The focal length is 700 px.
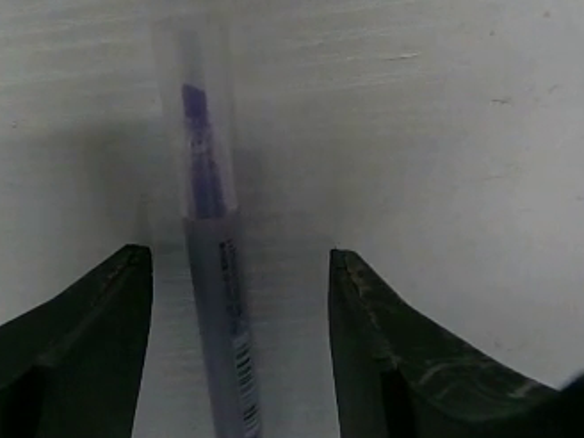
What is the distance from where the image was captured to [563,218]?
159 mm

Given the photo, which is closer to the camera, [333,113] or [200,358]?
[333,113]

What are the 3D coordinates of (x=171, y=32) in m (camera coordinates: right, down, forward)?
(-0.022, -0.035, 0.128)

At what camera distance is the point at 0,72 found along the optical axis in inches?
5.04

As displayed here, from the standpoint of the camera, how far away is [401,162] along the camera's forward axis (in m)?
0.147

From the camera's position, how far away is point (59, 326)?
0.097 meters

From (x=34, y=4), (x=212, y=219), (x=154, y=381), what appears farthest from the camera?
(x=154, y=381)

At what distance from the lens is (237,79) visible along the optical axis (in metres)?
0.134

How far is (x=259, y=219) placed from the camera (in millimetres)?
147

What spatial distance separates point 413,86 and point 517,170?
1.22 inches

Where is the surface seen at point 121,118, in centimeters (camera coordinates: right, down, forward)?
(-3.3, -2.0, 13.5)

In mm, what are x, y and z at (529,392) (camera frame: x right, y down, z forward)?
(25, 18, 76)

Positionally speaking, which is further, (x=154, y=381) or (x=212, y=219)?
(x=154, y=381)

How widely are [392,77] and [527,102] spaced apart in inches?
1.16

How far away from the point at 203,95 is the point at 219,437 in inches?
3.41

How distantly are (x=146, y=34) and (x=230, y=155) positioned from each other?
0.094 ft

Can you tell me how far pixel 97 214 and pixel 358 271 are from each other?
5.6 centimetres

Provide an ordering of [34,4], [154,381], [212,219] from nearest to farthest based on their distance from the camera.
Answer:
[34,4], [212,219], [154,381]

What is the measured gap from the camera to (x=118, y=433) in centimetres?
12.3

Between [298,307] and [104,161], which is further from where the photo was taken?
[298,307]

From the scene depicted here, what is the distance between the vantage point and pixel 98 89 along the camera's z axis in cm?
13.2

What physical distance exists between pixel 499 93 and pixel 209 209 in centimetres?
6.4

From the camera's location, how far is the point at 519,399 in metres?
0.073
